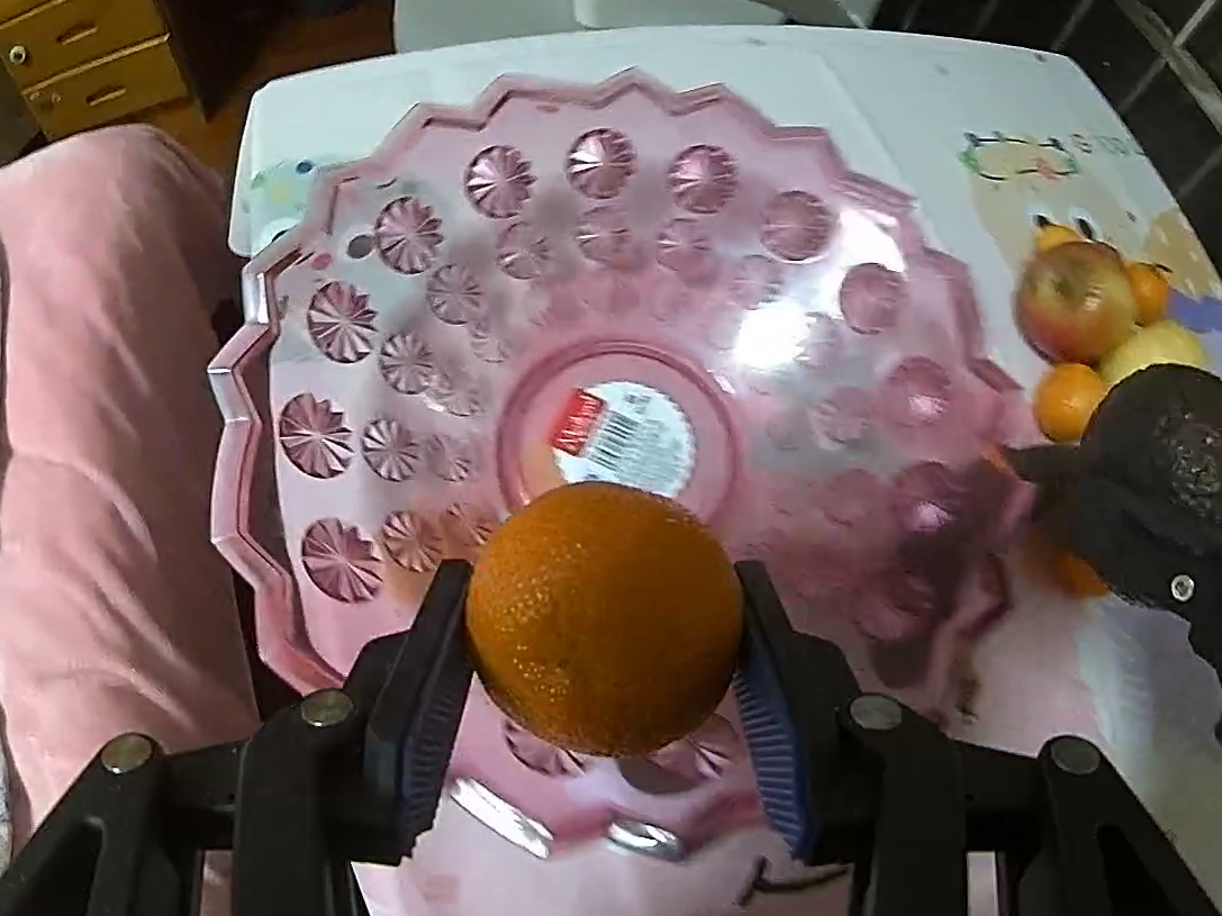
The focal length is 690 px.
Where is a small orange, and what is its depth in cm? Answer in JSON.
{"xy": [604, 609], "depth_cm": 8.9}
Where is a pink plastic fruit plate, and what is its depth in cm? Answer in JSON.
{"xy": [628, 280], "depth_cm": 28.7}
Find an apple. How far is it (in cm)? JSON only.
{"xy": [1073, 306], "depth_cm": 27.8}
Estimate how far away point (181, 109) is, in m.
1.067
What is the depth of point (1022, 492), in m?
0.206
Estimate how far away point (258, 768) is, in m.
0.062
